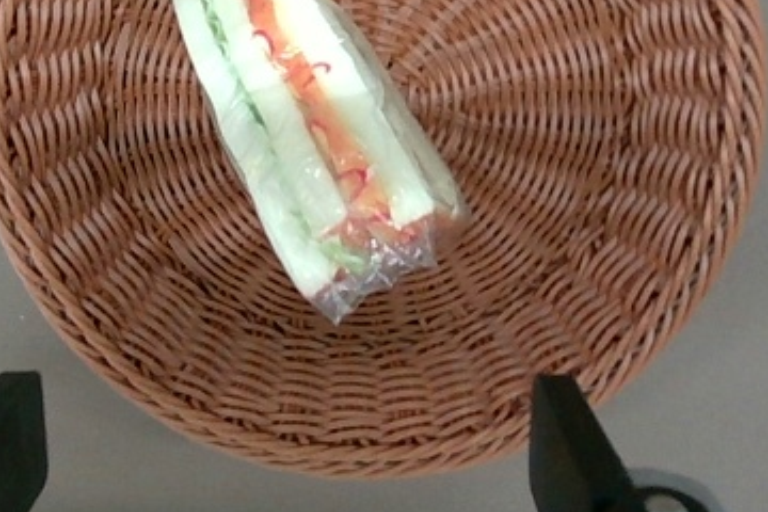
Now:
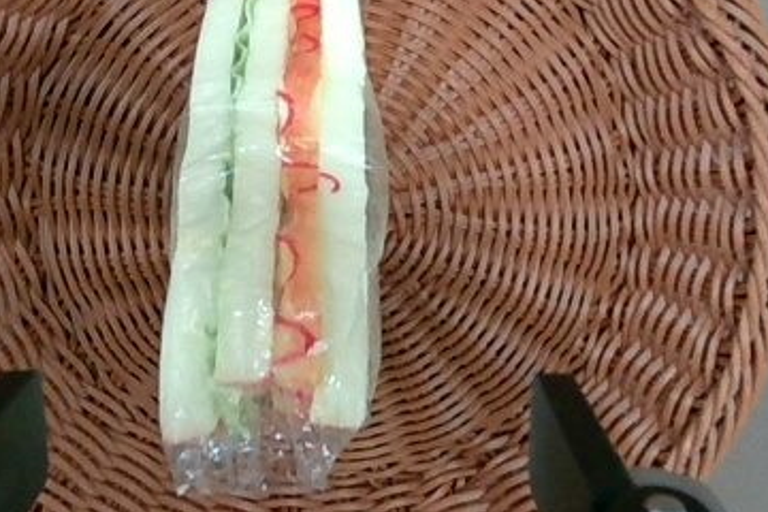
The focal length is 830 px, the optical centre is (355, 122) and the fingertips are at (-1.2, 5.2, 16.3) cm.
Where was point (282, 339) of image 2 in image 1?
[344, 186]
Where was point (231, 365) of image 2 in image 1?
[319, 221]
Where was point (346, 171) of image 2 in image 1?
[328, 52]
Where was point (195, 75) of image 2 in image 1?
[195, 62]
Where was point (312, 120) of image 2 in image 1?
[285, 34]
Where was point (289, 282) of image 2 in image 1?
[330, 149]
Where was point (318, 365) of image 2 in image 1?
[378, 187]
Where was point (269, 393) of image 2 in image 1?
[357, 224]
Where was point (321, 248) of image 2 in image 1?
[336, 111]
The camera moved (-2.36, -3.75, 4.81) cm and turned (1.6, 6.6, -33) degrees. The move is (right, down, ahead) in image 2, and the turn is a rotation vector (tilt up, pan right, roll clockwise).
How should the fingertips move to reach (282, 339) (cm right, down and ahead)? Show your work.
Same point in image 1: (344, 186)
Lens distortion: small
With the camera's turn undone = (344, 186) rotated by (-1.6, -6.6, 33) degrees = (213, 165)
Parallax in y = 165 - 339 = -174 px
Pixels from centre = 165 - 122 = 43 px
Depth = (focal length × move down - pixels from centre × move ahead) / parallax = (830 × (-3.75) - 43 × 4.81) / (-174) = (-3112.5 - 206.83) / (-174) = -3319.33 / (-174) = 19.1 cm
Right of the camera = (x - centre x) × depth / focal length = (282 - 355) × 19.1 / 830 = -1.7 cm
Down from the camera = (y - centre y) × depth / focal length = (339 - 122) × 19.1 / 830 = 5.0 cm
Offset = (right, down, depth) - fingertips = (-1.7, 5.0, 19.1) - (-1.2, 5.2, 16.3) = (-0.5, -0.2, 2.8) cm
Between the fingers? no
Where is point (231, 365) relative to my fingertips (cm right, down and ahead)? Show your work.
Same point in image 1: (319, 221)
Lens distortion: small
With the camera's turn undone = (319, 221) rotated by (-1.6, -6.6, 33) degrees = (171, 182)
Parallax in y = 182 - 365 = -183 px
Pixels from centre = 182 - 122 = 60 px
Depth = (focal length × move down - pixels from centre × move ahead) / parallax = (830 × (-3.75) - 60 × 4.81) / (-183) = (-3112.5 - 288.6) / (-183) = -3401.1 / (-183) = 18.6 cm
Right of the camera = (x - centre x) × depth / focal length = (231 - 355) × 18.6 / 830 = -2.8 cm
Down from the camera = (y - centre y) × depth / focal length = (365 - 122) × 18.6 / 830 = 5.4 cm
Offset = (right, down, depth) - fingertips = (-2.8, 5.4, 18.6) - (-1.2, 5.2, 16.3) = (-1.6, 0.2, 2.3) cm
Between the fingers? no
